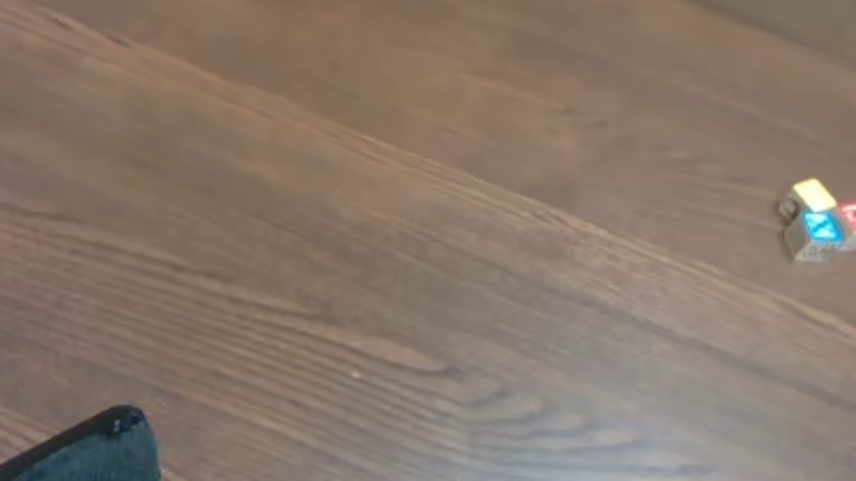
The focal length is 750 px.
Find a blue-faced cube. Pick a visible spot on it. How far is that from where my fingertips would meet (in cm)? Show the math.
Where the fingertips would meet: pixel (529, 451), depth ~ 9.5 cm
Blue-faced cube: pixel (813, 233), depth ~ 61.1 cm
Ahead = object depth - fingertip depth = 61.1 - 9.5 = 51.6 cm
Right of the fingertips ~ 22.7 cm
Down from the fingertips ~ 0.5 cm
Distance = sqrt(ahead**2 + right**2 + down**2) = sqrt(51.6**2 + 22.7**2 + 0.5**2) = 56.4 cm
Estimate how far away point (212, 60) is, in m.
0.602
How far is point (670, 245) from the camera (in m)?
0.603
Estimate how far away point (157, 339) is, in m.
0.446
